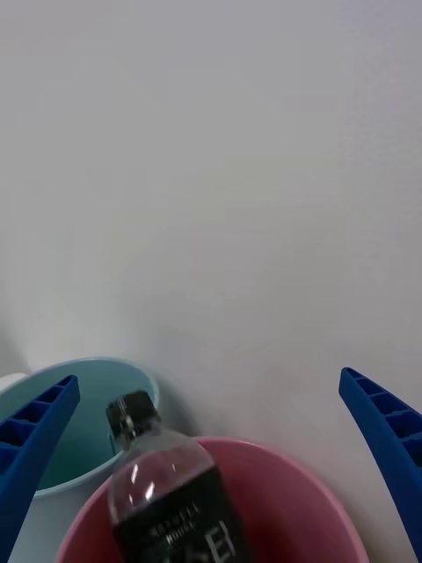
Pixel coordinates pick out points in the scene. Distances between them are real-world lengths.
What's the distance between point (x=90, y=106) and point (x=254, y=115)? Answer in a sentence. Point (x=90, y=106) and point (x=254, y=115) are 18.0 cm apart.
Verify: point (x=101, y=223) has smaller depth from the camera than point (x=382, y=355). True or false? False
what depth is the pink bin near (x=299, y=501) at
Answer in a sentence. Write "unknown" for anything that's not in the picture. As far as I can tell, the pink bin near (x=299, y=501) is 22.9 cm from the camera.
